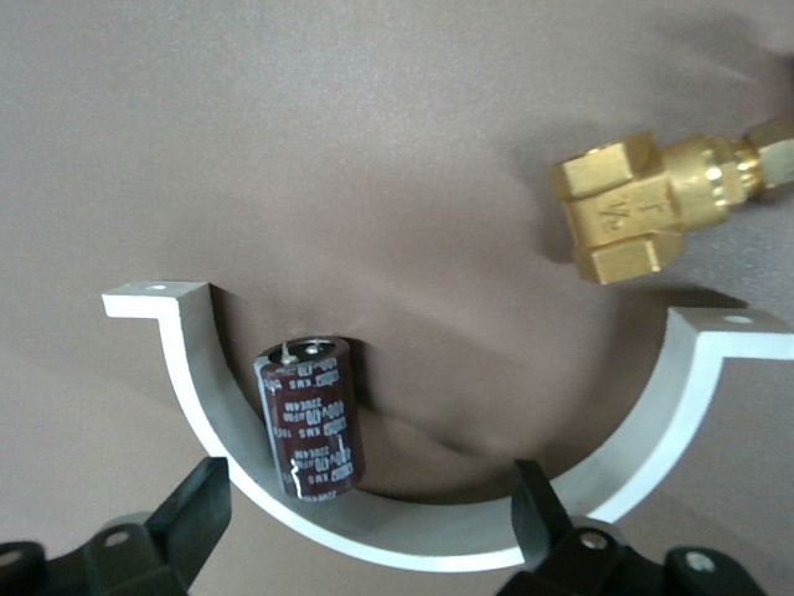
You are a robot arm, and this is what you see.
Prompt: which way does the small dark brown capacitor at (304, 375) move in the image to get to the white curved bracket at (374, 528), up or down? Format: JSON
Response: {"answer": "down"}

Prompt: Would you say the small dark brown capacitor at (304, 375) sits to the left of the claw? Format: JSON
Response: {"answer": true}

